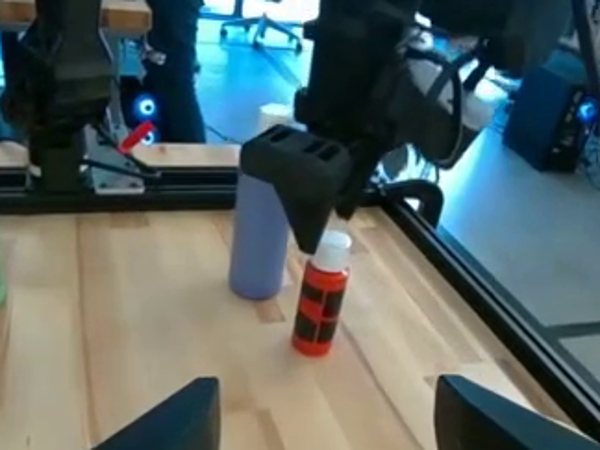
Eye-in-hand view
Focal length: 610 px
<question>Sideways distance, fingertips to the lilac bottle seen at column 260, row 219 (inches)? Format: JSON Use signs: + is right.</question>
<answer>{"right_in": -1.2}</answer>
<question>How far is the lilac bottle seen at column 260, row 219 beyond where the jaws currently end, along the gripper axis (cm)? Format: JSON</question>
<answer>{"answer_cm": 39.1}</answer>
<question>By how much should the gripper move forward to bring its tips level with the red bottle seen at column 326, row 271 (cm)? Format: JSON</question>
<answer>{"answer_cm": 33.1}</answer>
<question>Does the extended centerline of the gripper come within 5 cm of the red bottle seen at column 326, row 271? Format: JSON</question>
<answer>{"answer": false}</answer>
